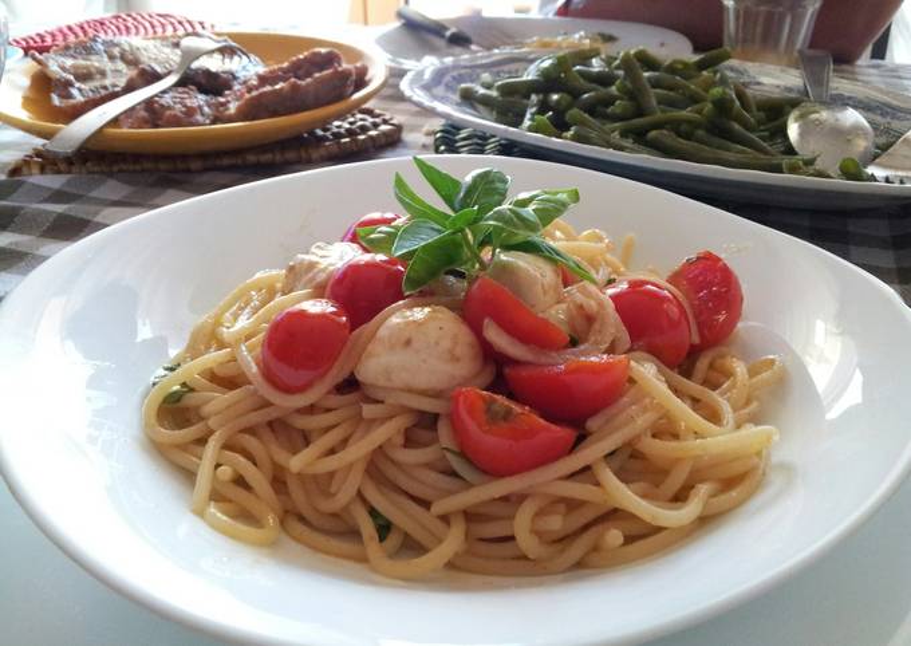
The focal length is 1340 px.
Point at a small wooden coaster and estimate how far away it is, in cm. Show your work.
Location: (286, 150)
Endpoints: (7, 174), (401, 134)
Size in the image = sqrt((401 - 7)**2 + (174 - 134)**2) = 396 px
Physical size ~ 20.9 cm
Depth = focal length * physical size / size in the image = 1340 * 20.9 / 396 = 70.7 cm
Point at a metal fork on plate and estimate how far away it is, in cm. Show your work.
Location: (134, 98)
Endpoints: (46, 152), (225, 39)
Size in the image = sqrt((225 - 46)**2 + (152 - 39)**2) = 212 px
Physical size ~ 10.4 cm
Depth = focal length * physical size / size in the image = 1340 * 10.4 / 212 = 65.7 cm
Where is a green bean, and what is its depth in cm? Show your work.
Location: (714, 154)
Endpoints: (646, 141), (811, 162)
Size in the image = sqrt((811 - 646)**2 + (162 - 141)**2) = 166 px
Physical size ~ 8.1 cm
Depth = focal length * physical size / size in the image = 1340 * 8.1 / 166 = 65.4 cm
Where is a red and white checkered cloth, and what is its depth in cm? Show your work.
Location: (110, 28)
Endpoints: (11, 42), (209, 23)
Size in the image = sqrt((209 - 11)**2 + (42 - 23)**2) = 199 px
Physical size ~ 13.9 cm
Depth = focal length * physical size / size in the image = 1340 * 13.9 / 199 = 93.6 cm
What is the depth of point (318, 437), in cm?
46.5
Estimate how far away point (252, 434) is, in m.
0.467
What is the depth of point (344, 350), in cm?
46.2
